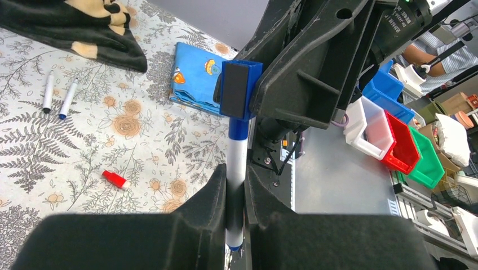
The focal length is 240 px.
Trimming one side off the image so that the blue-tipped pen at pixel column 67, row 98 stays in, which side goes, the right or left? Right
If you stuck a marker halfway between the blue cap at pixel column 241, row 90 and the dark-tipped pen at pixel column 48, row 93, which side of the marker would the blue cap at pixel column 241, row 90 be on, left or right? Right
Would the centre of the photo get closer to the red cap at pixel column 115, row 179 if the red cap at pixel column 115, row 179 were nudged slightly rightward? Yes
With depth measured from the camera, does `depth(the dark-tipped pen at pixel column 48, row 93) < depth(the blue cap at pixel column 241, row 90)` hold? No
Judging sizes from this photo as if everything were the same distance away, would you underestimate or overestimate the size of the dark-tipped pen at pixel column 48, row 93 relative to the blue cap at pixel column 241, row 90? Underestimate
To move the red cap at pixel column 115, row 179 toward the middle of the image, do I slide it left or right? Right
